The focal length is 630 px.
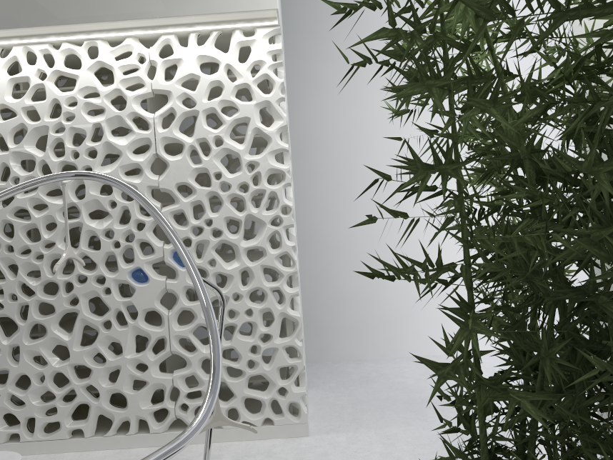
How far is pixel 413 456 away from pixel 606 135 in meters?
2.91

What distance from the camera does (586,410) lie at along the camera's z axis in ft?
7.14

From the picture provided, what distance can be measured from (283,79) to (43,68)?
182 cm

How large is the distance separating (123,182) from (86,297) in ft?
4.22

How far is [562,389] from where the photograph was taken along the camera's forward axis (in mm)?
2257

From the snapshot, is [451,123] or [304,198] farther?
[304,198]

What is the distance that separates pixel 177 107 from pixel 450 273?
3.75 m

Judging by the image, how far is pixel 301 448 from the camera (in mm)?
4614

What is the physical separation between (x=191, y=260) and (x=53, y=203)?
173 centimetres

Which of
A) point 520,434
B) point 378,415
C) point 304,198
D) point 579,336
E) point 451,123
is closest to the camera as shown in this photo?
point 451,123

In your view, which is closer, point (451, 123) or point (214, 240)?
point (451, 123)

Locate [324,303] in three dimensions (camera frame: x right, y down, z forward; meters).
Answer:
(0.20, 0.81, 7.08)

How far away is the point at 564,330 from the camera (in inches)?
71.9

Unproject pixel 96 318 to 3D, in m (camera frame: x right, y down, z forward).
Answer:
(-1.60, 0.67, 4.82)

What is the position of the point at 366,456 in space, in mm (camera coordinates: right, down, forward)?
(409, 1550, 4393)

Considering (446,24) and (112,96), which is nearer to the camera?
(446,24)

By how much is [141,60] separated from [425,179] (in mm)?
4389

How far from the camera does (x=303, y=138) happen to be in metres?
7.02

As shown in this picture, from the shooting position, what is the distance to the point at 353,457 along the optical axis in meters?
4.38

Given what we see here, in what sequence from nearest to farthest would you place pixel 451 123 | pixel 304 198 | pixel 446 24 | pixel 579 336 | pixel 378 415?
pixel 451 123
pixel 579 336
pixel 446 24
pixel 378 415
pixel 304 198

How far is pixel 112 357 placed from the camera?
4.83m

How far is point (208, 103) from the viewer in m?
4.75

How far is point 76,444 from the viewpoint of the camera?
190 inches
